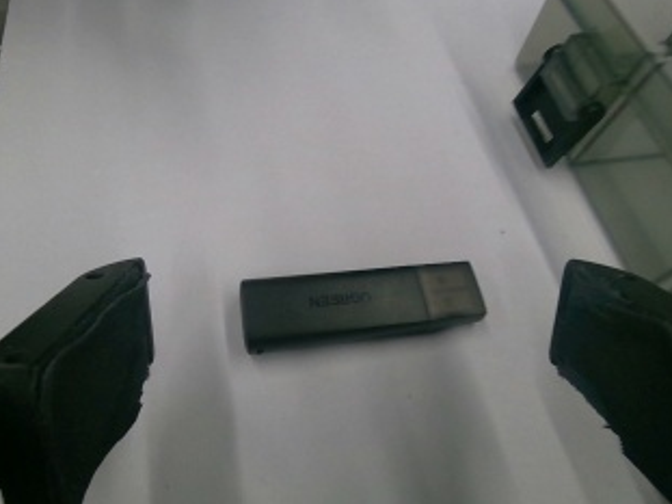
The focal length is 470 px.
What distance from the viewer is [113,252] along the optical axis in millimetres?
124

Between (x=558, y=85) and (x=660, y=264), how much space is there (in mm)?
57

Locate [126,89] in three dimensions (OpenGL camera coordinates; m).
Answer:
(-0.069, 0.053, -0.150)

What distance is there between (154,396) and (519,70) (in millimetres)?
165

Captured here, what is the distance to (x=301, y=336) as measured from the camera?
0.365 ft

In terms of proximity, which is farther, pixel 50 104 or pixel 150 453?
pixel 50 104

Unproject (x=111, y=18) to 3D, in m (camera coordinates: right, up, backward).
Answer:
(-0.082, 0.085, -0.165)

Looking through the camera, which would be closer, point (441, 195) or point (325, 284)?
point (325, 284)

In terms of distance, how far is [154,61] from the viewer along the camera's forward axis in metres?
0.16

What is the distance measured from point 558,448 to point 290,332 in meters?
0.07

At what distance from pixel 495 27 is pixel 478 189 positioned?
8.2 centimetres

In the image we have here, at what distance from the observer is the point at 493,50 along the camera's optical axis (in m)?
0.18

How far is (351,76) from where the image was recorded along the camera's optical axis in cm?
16.5

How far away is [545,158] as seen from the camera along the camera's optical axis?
0.15 meters

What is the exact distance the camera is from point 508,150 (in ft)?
0.52

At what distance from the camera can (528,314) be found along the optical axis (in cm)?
13.0

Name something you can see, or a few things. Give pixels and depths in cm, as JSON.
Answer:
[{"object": "black USB stick", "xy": [361, 306], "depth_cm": 11.7}]
